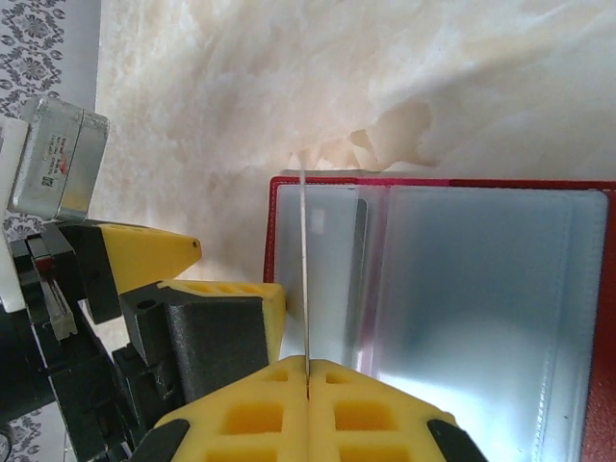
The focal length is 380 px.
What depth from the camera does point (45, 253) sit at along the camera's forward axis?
0.17 meters

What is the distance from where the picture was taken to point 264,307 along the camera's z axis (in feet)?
0.49

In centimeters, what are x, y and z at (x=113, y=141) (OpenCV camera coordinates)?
(-23.6, -11.4, 45.4)

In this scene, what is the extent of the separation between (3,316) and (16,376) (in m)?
0.02

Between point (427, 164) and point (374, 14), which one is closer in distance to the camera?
point (427, 164)

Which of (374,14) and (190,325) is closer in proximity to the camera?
(190,325)

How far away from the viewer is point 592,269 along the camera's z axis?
9.9 cm

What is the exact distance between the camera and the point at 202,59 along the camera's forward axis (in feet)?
0.93

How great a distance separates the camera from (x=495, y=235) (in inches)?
4.71

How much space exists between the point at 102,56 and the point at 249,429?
1.921 feet

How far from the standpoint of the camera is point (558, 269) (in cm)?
10.7

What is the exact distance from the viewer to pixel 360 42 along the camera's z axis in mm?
167

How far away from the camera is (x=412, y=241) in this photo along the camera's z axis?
0.460 ft

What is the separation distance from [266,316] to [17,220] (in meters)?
0.55

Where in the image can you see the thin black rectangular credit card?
(304,269)

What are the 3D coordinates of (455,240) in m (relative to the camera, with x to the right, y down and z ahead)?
(0.050, 0.002, 0.129)

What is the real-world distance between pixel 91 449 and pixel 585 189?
180 mm

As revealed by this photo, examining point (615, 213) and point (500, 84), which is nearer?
point (615, 213)
